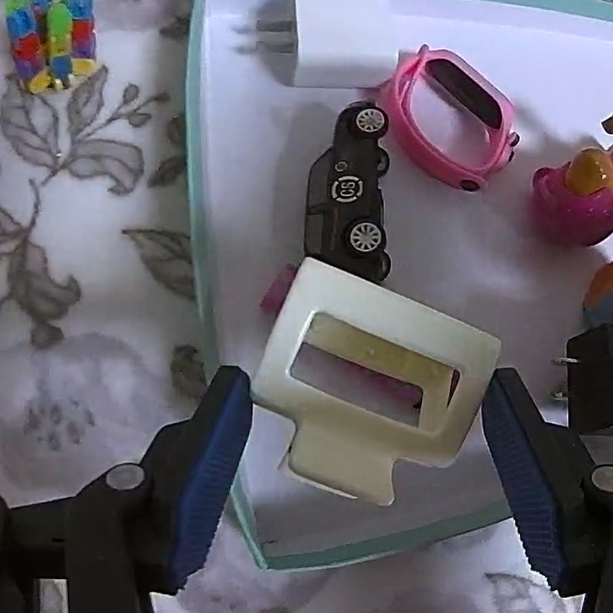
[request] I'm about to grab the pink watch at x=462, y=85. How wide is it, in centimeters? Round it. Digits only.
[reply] 6
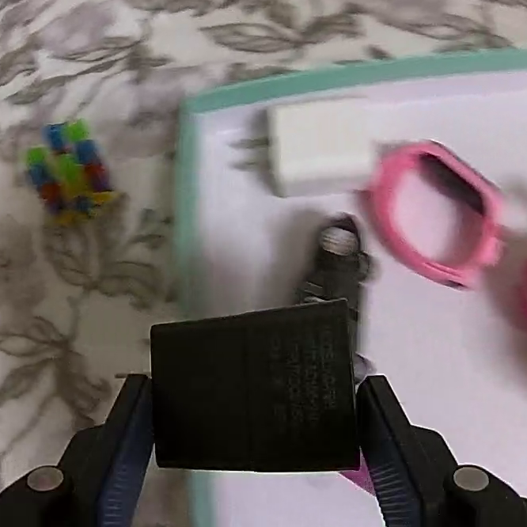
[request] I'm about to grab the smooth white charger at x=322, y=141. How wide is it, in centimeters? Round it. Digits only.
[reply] 4
